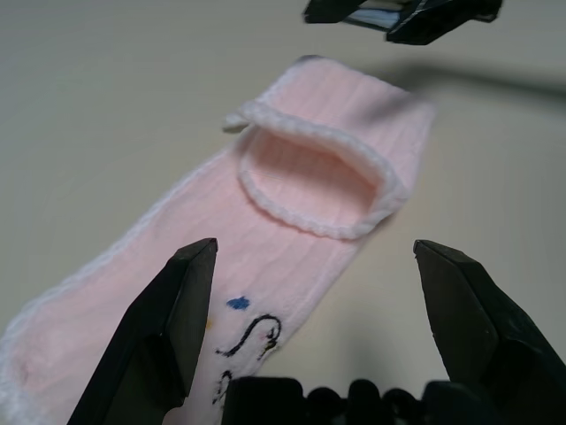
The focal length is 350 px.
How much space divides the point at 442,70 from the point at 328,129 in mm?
276

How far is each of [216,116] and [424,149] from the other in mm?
184

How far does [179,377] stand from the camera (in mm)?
84

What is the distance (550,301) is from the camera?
0.193 metres

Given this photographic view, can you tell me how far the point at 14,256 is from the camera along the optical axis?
0.700 ft

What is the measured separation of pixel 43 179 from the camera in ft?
0.861

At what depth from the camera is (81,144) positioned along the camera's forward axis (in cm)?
29.2

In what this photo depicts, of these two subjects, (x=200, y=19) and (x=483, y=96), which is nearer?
(x=483, y=96)

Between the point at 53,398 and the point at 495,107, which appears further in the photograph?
the point at 495,107

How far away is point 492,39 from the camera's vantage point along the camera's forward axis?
45.1cm

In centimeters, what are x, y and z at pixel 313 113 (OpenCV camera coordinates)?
(2.4, -8.2, 27.9)

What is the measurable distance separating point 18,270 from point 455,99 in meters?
0.385

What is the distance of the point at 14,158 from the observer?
280mm

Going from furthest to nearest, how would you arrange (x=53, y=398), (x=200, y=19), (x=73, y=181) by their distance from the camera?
(x=200, y=19)
(x=73, y=181)
(x=53, y=398)

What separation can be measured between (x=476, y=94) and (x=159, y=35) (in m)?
0.392

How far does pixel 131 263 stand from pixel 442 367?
167 mm

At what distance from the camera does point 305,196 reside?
0.729 ft

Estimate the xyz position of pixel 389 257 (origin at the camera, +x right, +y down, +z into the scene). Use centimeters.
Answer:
(6.5, 2.4, 21.3)

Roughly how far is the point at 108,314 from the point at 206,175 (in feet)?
0.351

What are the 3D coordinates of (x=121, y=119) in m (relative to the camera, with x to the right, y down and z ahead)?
(-0.148, -0.090, 0.319)

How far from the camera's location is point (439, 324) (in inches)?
4.08

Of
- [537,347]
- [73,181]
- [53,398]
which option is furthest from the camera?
[73,181]

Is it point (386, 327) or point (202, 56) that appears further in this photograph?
point (202, 56)
